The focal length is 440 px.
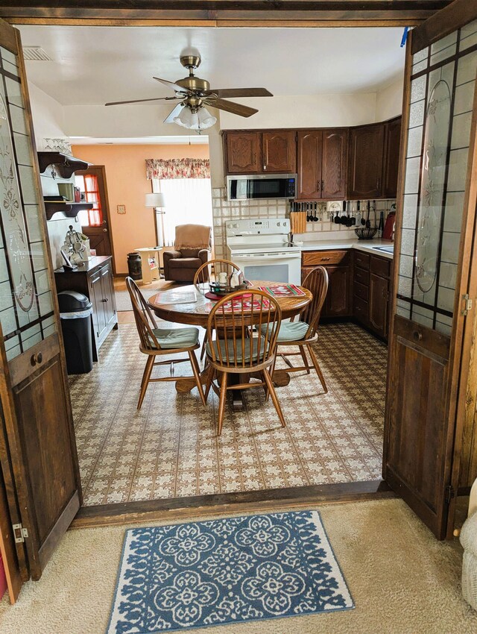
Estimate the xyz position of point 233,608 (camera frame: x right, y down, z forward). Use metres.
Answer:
(-0.02, 1.06, 1.61)

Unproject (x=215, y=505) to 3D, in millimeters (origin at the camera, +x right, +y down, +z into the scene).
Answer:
(-110, 913, 2135)

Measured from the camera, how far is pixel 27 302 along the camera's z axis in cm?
175

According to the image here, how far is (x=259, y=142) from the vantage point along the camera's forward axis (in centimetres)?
518

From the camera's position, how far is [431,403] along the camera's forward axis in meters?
1.86

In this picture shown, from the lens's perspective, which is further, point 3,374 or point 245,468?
point 245,468

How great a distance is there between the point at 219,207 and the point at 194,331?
2.69 meters

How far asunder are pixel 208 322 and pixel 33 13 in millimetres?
1641

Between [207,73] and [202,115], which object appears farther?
[207,73]

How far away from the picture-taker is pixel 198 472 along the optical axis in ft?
7.99

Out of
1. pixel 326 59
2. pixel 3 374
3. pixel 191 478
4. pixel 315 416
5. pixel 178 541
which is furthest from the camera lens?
pixel 326 59

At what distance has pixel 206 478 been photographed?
2.38m

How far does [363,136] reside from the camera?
16.8ft

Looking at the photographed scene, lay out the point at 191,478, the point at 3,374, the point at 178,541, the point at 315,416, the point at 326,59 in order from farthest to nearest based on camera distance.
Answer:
the point at 326,59
the point at 315,416
the point at 191,478
the point at 178,541
the point at 3,374

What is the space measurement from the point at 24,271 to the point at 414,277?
1.66 m

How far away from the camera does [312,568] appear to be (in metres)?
1.76

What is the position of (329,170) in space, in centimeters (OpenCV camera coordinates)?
(110, -176, 529)

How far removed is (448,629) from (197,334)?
2.31 meters

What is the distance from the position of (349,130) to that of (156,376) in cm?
365

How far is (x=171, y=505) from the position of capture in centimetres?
215

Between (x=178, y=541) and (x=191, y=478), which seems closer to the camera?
(x=178, y=541)

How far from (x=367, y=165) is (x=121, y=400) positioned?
3.84 m

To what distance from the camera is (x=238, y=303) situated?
298 centimetres
